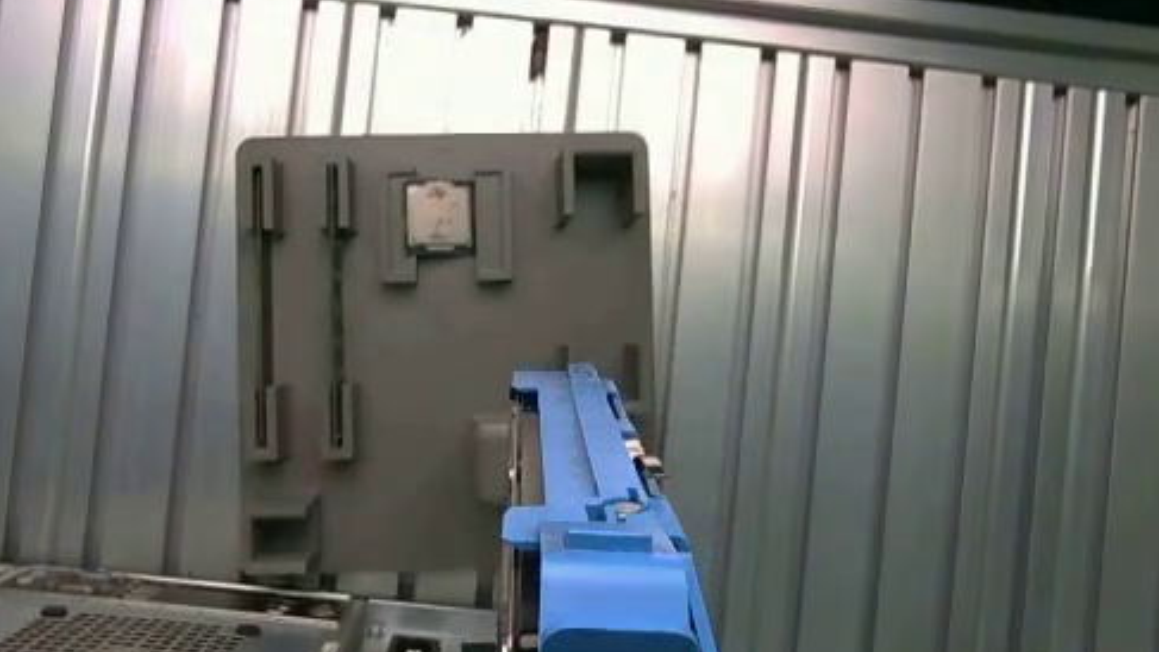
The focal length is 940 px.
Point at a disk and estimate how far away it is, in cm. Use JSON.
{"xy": [608, 555], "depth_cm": 11.4}
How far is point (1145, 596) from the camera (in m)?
0.494
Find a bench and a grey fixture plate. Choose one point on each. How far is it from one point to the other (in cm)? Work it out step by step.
Bench: pixel (912, 329), depth ≈ 49.4 cm
Grey fixture plate: pixel (448, 305), depth ≈ 47.2 cm
Gap across the image ≈ 24.2 cm
Depth gap = 49.4 - 47.2 = 2.2 cm
Total distance = √(gap across the image² + depth gap²) = √(24.2² + 2.2²) = 24.3 cm
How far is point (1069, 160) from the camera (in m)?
0.499
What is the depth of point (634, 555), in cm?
11.4
